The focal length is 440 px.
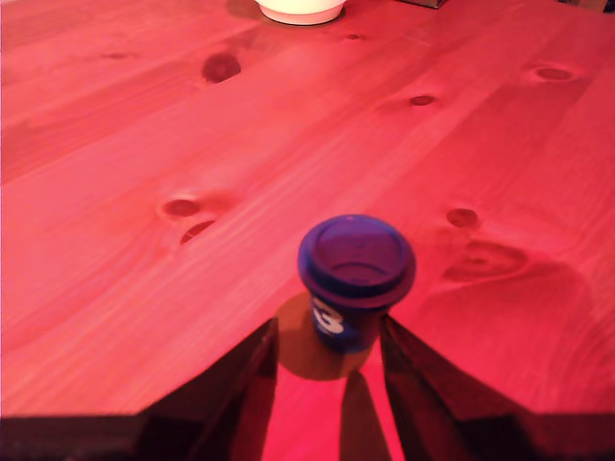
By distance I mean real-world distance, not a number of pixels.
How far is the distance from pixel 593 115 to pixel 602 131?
0.017 metres

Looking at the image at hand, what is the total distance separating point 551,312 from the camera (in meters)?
0.167

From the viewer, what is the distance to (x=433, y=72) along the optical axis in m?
0.302

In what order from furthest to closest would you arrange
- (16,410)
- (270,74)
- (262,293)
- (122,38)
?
(122,38) → (270,74) → (262,293) → (16,410)

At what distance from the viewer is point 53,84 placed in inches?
10.71

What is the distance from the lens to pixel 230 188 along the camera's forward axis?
0.210 metres

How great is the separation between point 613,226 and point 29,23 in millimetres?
410

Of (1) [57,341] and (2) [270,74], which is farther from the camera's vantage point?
(2) [270,74]

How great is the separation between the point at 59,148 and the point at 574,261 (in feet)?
0.820

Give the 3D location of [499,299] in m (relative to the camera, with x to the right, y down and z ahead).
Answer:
(0.075, 0.027, 0.170)

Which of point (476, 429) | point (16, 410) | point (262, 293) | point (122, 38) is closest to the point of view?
point (476, 429)

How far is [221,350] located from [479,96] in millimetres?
229

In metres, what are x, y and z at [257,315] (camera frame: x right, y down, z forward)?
(-0.018, 0.031, 0.161)

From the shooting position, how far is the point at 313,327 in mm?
158

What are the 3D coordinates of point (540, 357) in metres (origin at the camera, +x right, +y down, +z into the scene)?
(0.082, 0.044, 0.153)

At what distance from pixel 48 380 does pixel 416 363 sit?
0.385 ft

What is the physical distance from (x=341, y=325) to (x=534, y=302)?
8.6 cm

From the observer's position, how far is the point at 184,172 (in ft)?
0.712

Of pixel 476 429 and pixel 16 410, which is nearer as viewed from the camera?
pixel 476 429

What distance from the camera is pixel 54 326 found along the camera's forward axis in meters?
0.155

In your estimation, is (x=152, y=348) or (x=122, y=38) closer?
(x=152, y=348)

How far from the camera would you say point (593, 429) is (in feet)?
0.177

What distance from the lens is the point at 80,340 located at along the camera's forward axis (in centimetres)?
15.2
